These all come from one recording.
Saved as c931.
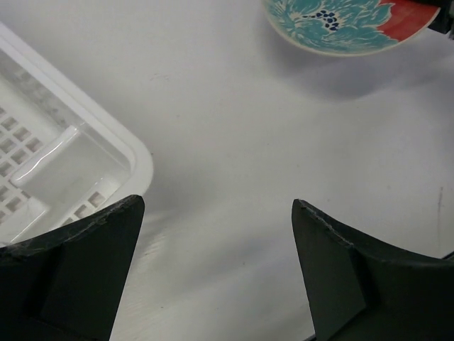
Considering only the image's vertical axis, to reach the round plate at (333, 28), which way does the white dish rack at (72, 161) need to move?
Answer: Up
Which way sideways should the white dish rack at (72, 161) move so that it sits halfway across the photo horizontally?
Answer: Right
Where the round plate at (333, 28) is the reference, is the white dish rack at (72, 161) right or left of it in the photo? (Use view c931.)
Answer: Left
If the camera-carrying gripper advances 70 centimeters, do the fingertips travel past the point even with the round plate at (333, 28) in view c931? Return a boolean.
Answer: True
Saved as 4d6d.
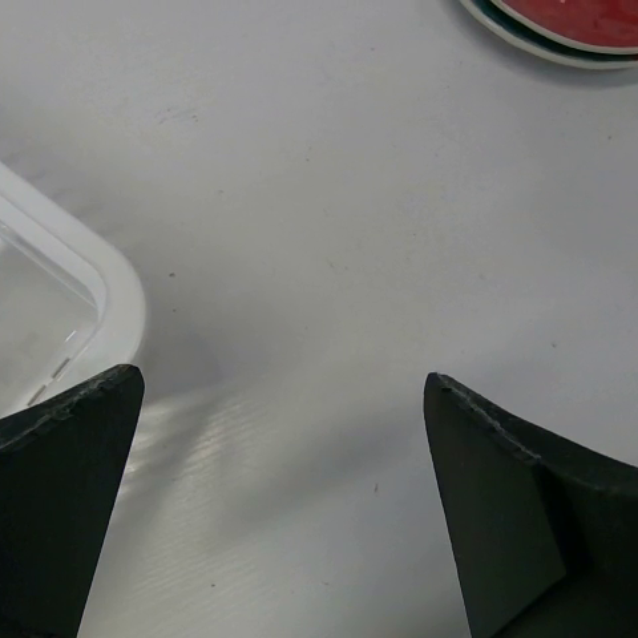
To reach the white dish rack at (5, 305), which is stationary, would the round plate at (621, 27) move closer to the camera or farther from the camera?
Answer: Closer
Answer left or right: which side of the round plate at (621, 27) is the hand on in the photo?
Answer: Left
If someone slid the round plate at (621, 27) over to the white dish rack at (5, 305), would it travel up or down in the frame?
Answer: Down
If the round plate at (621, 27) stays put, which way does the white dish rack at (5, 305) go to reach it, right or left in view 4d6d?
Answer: Right
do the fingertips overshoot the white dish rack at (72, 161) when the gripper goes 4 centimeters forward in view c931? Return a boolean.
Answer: False
